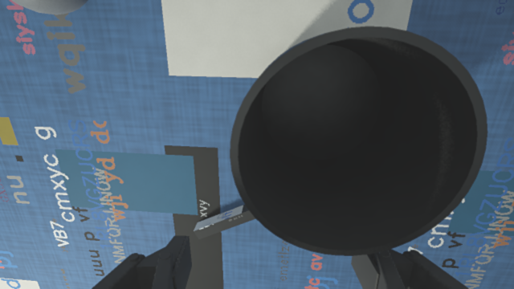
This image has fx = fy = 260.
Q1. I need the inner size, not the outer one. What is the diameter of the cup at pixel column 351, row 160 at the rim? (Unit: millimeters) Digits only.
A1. 82

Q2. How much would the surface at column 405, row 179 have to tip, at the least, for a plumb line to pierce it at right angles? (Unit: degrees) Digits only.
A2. 88

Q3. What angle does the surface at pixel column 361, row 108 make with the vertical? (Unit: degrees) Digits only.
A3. 90

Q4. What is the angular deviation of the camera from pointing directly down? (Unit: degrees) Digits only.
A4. 22

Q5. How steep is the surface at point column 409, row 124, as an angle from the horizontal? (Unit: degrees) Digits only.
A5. 88

